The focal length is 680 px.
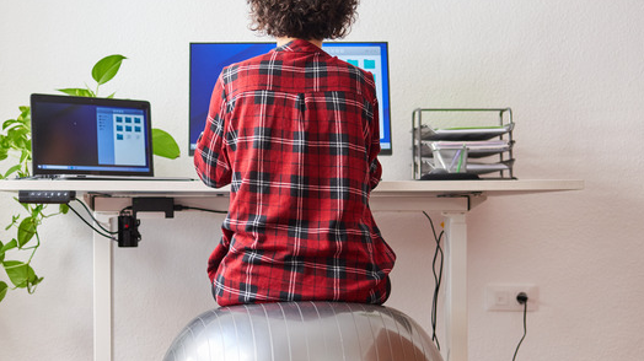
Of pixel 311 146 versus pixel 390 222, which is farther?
pixel 390 222

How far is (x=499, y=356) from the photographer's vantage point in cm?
242

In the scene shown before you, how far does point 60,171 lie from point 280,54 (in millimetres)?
945

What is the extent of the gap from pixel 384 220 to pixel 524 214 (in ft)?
1.65

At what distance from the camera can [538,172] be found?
246 centimetres

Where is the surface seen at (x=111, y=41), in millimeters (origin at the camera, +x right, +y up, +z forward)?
(-738, 488, 2400)

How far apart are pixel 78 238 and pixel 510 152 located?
148 cm

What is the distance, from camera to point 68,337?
2.33m

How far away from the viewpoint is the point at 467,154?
2.14m

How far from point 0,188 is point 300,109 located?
891 millimetres

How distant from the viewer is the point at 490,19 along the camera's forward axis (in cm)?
248

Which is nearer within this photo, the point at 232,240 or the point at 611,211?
the point at 232,240

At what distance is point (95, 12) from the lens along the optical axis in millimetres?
2401

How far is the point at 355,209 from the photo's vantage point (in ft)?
4.15

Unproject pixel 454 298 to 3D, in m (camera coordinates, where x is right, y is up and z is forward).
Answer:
(0.39, -0.35, 2.02)

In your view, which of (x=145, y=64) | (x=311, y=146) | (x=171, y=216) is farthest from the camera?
(x=145, y=64)

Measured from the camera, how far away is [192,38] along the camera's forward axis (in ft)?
7.92

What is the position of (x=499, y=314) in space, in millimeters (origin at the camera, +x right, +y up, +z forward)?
(630, -478, 2430)

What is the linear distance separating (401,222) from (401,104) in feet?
1.37

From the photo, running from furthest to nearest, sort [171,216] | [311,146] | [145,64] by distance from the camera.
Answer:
[145,64], [171,216], [311,146]

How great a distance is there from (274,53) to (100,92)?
1281 millimetres

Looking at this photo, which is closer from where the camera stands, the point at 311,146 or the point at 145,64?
the point at 311,146

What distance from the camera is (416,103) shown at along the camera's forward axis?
8.04ft
